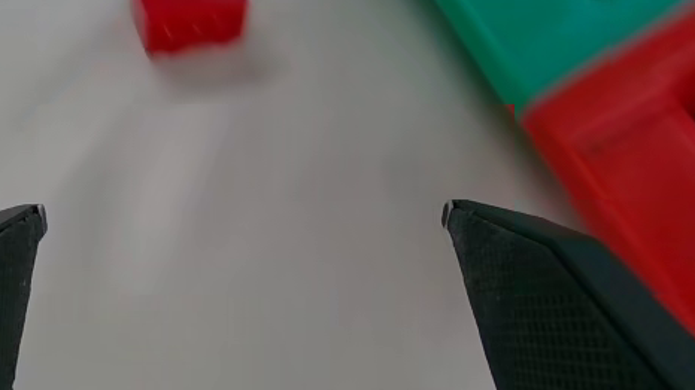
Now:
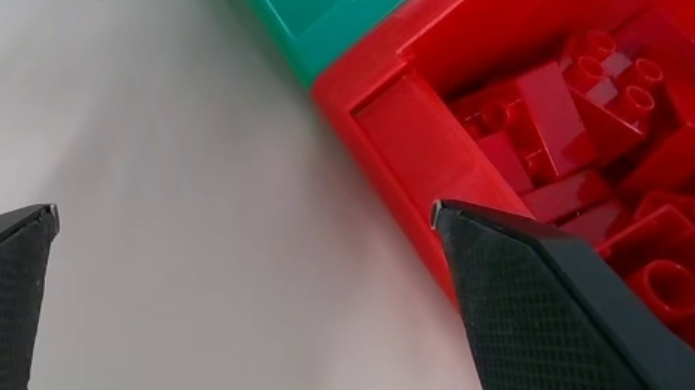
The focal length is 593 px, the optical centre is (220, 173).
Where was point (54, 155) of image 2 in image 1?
[208, 169]
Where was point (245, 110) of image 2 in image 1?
[421, 126]
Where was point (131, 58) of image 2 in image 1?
[292, 60]
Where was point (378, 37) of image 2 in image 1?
[623, 55]
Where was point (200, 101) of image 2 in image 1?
[369, 113]
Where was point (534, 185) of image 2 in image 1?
out of view
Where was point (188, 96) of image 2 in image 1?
[355, 106]
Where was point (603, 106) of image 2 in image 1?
out of view
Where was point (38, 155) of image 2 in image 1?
[191, 168]
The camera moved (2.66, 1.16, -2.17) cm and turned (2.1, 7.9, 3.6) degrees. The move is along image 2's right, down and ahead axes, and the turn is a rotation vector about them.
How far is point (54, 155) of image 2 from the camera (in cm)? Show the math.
Match in image 1: (208, 169)
Lens distortion: small
Corrected for the turn = (208, 169) rotated by (-2.1, -7.9, -3.6) degrees = (126, 194)
Parallax in x = 126 - 54 = 72 px
Pixels from centre = 126 - 220 = -94 px
Depth = (focal length * move right - pixels from centre * move ahead) / parallax = (593 * 2.66 - (-94) * (-2.17)) / 72 = (1577.38 - 203.98) / 72 = 1373.4 / 72 = 19.1 cm
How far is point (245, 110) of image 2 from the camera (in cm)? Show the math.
Match in image 1: (421, 126)
Lens distortion: small
Corrected for the turn = (421, 126) rotated by (-2.1, -7.9, -3.6) degrees = (331, 140)
Parallax in x = 331 - 245 = 86 px
Pixels from centre = 331 - 220 = 111 px
Depth = (focal length * move right - pixels from centre * move ahead) / parallax = (593 * 2.66 - 111 * (-2.17)) / 86 = (1577.38 - (-240.87)) / 86 = 1818.25 / 86 = 21.1 cm
